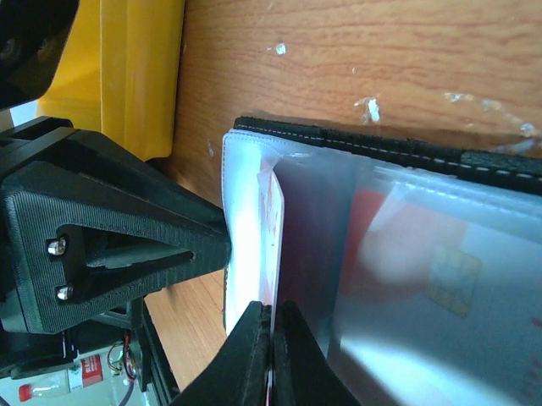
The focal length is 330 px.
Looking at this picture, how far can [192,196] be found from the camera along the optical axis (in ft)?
0.49

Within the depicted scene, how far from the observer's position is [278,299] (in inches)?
3.99

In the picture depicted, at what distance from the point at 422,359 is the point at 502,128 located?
47 millimetres

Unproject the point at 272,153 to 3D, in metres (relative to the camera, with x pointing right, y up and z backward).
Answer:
(0.001, 0.015, -0.105)

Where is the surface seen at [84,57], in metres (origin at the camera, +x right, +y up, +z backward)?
(-0.164, 0.127, -0.289)

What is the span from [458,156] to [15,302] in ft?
0.49

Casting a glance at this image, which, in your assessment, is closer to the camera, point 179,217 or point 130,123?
point 179,217

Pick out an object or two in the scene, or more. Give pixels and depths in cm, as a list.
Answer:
- gold chip (448, 280): 6.1 cm

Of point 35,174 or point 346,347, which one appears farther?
point 35,174

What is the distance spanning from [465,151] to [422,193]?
0.01 meters

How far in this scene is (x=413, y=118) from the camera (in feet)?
0.25

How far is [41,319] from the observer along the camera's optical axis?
4.90 inches

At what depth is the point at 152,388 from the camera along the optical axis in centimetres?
37.0

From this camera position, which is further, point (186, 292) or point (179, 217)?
point (186, 292)

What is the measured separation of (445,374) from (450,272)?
0.02m

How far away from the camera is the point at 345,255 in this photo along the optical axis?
0.275 feet

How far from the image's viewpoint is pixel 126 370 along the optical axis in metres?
0.41

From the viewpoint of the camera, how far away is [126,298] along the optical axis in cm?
13.5
